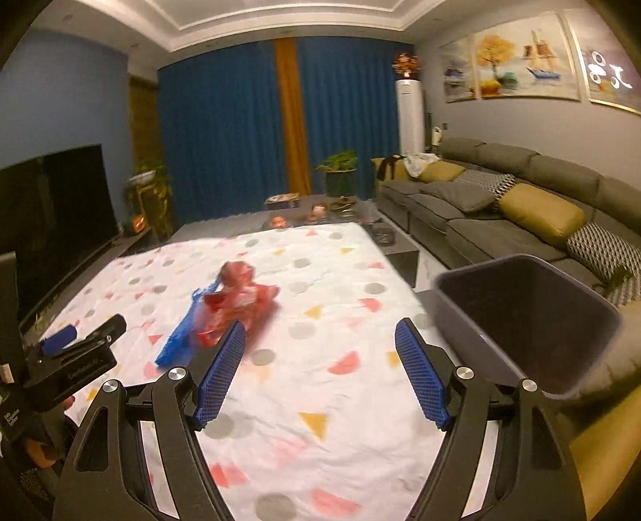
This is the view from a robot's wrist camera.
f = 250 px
The camera is separated from the surface at (363, 237) by 550 mm.
From the viewpoint of this photo, the surface at (256, 443) is 170 mm away.
Of the surface at (444, 243) and the surface at (413, 277), the lower depth value goes to the surface at (413, 277).
The estimated depth of the surface at (374, 111) from the camera is 2841 mm.
Between the surface at (140, 278) and the surface at (278, 356), the greater distance from the camera belongs to the surface at (140, 278).
